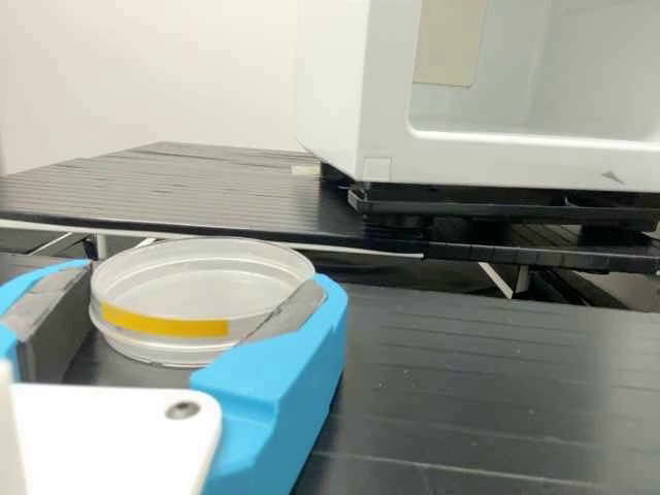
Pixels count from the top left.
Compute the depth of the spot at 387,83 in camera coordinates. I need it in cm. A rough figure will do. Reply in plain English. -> In this image, the depth of the spot at 387,83 is roughly 31 cm.
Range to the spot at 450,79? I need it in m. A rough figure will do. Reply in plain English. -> The spot at 450,79 appears at a camera distance of 0.57 m.
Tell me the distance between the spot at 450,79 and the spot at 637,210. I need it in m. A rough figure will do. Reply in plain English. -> Between the spot at 450,79 and the spot at 637,210, the distance is 0.28 m.
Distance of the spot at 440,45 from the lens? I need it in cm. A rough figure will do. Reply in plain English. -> The distance from the camera to the spot at 440,45 is 55 cm.
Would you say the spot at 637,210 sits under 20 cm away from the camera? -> No.
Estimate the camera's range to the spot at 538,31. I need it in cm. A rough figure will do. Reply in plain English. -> The spot at 538,31 lies at roughly 56 cm from the camera.
